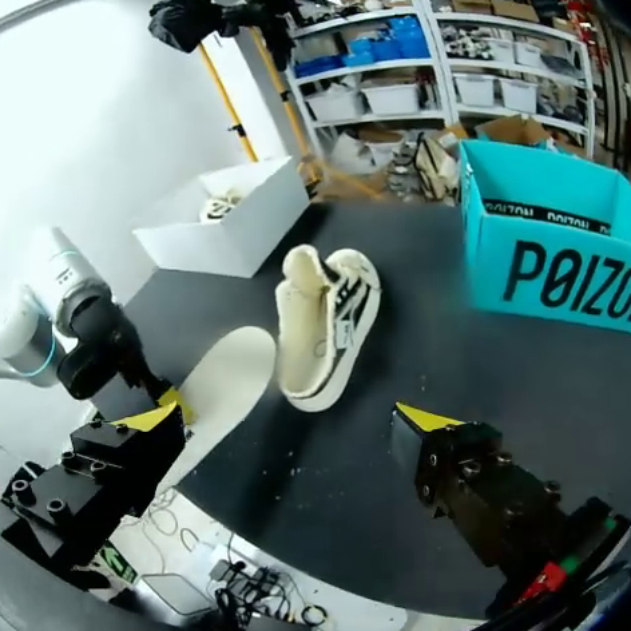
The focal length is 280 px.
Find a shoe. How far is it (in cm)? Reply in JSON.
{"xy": [316, 341], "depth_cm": 37.0}
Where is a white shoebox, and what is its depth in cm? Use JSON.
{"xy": [231, 246], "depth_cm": 51.1}
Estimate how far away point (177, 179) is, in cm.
157.6
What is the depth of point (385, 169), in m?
1.864
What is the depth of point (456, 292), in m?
0.376
